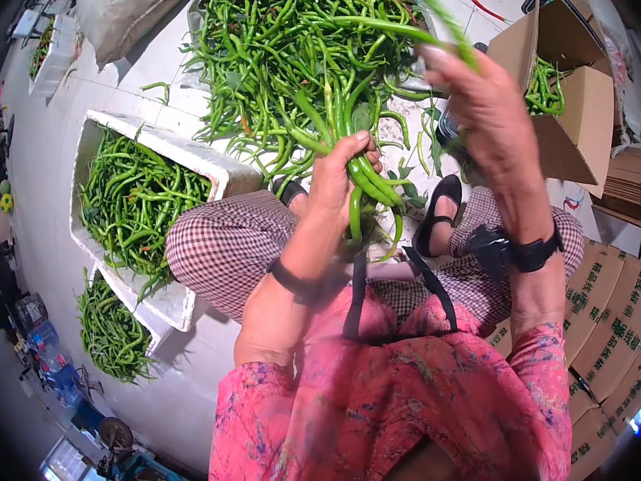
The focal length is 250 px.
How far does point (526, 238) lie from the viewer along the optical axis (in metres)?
0.171

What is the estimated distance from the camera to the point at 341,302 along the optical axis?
1.315 feet

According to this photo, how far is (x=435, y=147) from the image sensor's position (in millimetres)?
584

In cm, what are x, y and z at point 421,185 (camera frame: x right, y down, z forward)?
(28.0, -15.0, 63.0)

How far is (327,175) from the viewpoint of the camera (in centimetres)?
26.0

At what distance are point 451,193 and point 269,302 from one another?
562 mm

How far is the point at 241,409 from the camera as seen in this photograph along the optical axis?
207 mm

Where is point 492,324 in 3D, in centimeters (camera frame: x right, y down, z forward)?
(31.6, 16.1, 35.3)

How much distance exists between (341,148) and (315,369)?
254 mm

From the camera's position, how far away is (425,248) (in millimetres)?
618

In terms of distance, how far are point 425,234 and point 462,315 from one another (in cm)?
30.2

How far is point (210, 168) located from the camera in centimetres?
42.1

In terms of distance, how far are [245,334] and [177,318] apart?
388 mm

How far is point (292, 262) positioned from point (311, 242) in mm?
35

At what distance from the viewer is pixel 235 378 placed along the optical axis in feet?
0.827

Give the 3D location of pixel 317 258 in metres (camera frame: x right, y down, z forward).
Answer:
(-0.003, 0.022, 0.293)

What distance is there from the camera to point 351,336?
0.339 meters
